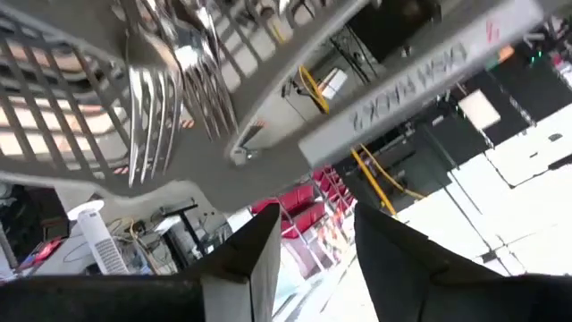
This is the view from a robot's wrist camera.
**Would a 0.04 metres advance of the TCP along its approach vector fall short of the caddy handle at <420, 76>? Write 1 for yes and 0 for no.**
0

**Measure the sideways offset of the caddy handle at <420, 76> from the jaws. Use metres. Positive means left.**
-0.043

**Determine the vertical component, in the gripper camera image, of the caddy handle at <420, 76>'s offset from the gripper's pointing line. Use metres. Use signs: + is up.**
0.047

